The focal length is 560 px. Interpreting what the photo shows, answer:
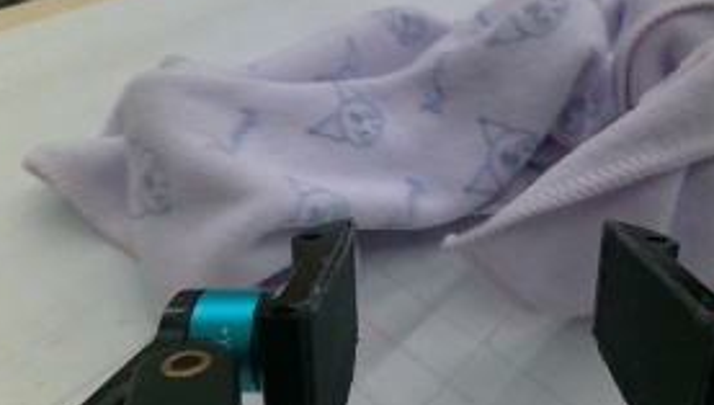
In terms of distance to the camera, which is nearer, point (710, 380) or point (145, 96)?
point (710, 380)

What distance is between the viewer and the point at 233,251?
0.171 metres

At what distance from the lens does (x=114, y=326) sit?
18.8 centimetres

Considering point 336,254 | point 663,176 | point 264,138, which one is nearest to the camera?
point 336,254

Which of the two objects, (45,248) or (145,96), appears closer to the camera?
(145,96)

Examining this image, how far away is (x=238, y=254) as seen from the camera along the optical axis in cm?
17.1

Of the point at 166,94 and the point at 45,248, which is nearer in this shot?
the point at 166,94

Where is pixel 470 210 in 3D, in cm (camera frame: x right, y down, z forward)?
(4.2, 0.3, 20.2)

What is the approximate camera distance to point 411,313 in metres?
0.189

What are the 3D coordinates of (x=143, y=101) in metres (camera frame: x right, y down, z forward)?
(-0.066, -0.031, 0.185)

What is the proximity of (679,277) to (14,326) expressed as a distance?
195 millimetres

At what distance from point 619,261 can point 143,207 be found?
14.8cm

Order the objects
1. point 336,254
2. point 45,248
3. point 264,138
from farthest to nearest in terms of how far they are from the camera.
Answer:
point 45,248
point 264,138
point 336,254

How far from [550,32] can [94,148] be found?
0.169m

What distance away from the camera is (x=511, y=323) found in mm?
184

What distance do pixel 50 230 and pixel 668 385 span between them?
21.6 cm

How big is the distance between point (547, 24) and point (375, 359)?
13.1cm

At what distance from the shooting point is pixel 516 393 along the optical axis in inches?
6.52

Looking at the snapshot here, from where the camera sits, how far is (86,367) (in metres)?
0.178

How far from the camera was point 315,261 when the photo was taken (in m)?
0.085

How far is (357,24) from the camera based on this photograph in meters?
0.249

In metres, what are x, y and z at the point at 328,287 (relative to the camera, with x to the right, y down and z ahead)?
(-0.004, 0.012, 0.079)

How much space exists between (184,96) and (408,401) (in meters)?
0.118
